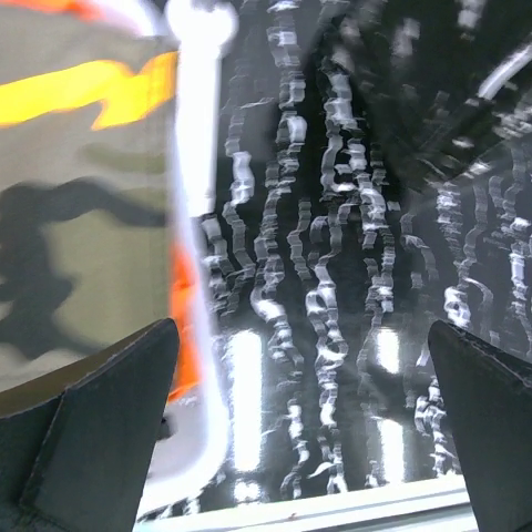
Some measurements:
Operator: How far does the hand have to reach forward to get level with the bright orange trousers at (x=183, y=310)?
Robot: 0.077 m.
Operator: Left or right of the claw is the bright orange trousers at (x=183, y=310)?
Robot: Left.
